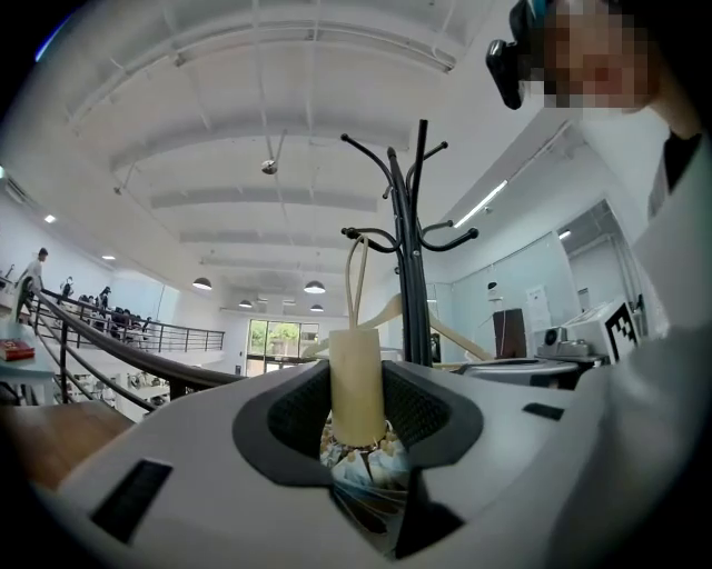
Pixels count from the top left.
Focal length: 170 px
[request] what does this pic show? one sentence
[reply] A gripper's fisheye view of a beige handle-like cylinder with a strap between its jaws, facing a black coat stand in a large white indoor space.
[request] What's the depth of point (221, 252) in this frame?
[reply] Approximately 13.5 feet
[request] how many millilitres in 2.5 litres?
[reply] 2500 mL
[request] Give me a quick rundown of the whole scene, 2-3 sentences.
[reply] Fisheye view from a gripper in a bright, white-walled building with a high beamed ceiling and hanging lamps. The gripper is around a beige cylinder with a strap loop and patterned material below it, with a black coat stand just beyond. A dark railing runs along the left with people in the background, and a person with a blurred face is at the top right.
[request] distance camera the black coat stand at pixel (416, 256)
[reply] Approximately 1.0 feet
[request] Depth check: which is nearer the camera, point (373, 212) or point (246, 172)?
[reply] Point (246, 172)
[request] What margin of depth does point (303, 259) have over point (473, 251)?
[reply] Approximately 5.8 feet
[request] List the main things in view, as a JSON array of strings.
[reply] ["gripper", "beige cylinder with strap loop", "black coat stand", "clothes hanger", "railing", "ceiling lamps", "glass doors", "black and white marker", "people"]
